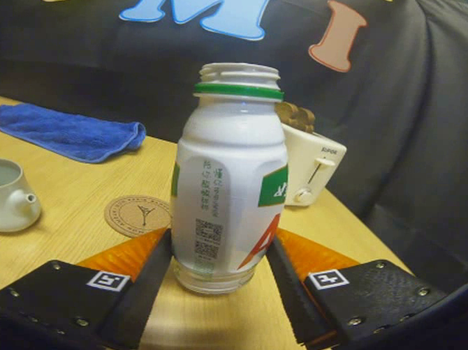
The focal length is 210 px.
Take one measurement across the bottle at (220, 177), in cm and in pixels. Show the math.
True size ≈ 5.6 cm
Endpoints: (173, 174), (286, 183)
Apparent size = sqrt((286 - 173)^2 + (183 - 174)^2) = 113 px
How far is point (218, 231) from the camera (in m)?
0.100
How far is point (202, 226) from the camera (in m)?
0.102
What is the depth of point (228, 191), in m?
0.091
